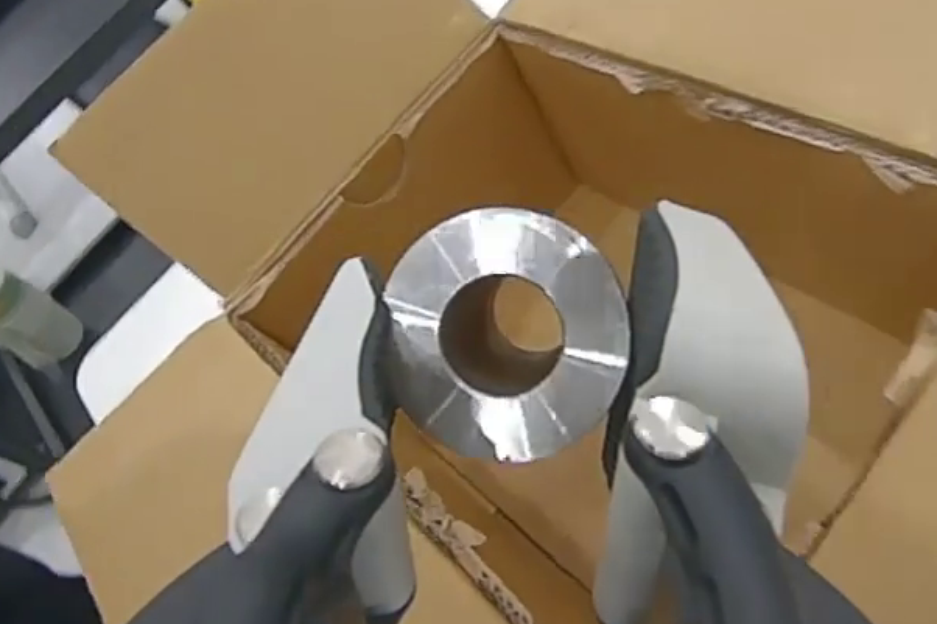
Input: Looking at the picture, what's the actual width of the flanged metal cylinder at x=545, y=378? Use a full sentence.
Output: In reality, the flanged metal cylinder at x=545, y=378 is 35 mm wide.
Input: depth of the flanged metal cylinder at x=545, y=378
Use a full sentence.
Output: The camera sees the flanged metal cylinder at x=545, y=378 at a depth of 109 mm.
